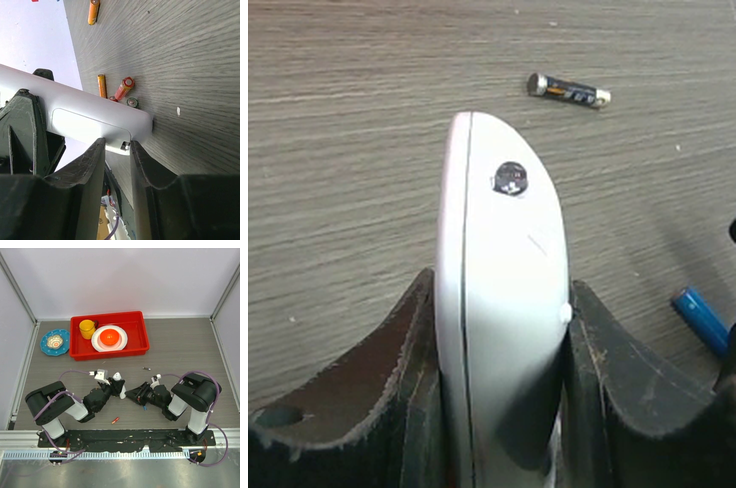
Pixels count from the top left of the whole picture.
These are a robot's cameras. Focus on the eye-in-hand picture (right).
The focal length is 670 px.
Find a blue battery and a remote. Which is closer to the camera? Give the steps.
Blue battery: at (697, 318), depth ≈ 28.1 cm
Remote: at (495, 203), depth ≈ 9.4 cm
Depths: 9.4 < 28.1
Answer: remote
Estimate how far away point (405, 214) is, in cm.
24.0
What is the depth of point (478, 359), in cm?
9.7
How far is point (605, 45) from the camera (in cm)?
35.8
